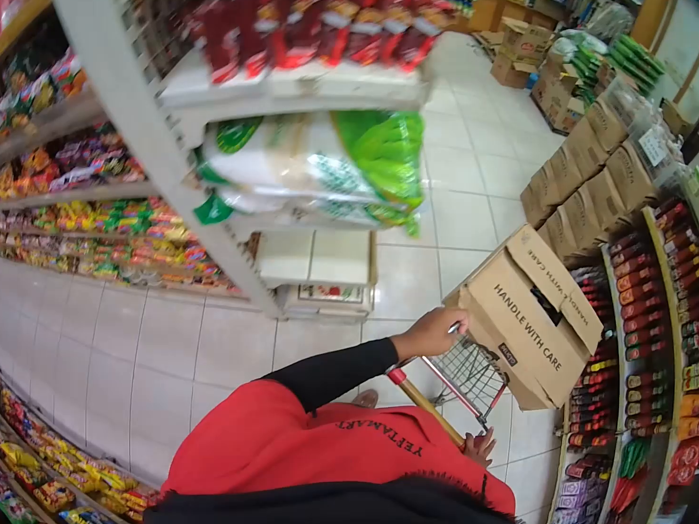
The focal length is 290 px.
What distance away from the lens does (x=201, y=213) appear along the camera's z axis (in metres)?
0.47

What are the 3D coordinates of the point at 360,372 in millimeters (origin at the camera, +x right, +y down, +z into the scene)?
(16, 159, 397)

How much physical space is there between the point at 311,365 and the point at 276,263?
1.733 ft

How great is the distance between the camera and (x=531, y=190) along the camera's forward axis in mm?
1572

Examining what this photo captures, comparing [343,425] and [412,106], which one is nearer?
[343,425]

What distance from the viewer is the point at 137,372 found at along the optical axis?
1.25 metres

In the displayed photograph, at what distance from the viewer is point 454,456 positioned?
238mm

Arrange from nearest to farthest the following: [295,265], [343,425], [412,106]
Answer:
[343,425] < [412,106] < [295,265]

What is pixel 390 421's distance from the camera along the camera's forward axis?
0.25 meters

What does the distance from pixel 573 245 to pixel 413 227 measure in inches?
50.80

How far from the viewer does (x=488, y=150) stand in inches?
79.28

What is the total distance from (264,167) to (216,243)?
0.30 meters

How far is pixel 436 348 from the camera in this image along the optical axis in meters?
0.41

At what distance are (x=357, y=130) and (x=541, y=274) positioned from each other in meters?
0.65

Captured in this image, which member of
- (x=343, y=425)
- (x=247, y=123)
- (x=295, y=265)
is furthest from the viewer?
(x=295, y=265)

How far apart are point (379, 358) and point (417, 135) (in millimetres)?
404

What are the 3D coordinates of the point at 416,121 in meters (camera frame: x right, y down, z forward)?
(0.134, -0.275, 0.514)

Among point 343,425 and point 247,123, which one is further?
point 247,123

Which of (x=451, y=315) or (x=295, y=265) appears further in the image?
(x=295, y=265)

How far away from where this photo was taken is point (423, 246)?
152.4cm

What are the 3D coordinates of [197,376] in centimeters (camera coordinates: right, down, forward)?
(-77.0, 59.7, 125.9)

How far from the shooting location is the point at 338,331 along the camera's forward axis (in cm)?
142.1

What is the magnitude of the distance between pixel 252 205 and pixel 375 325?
1.08 meters
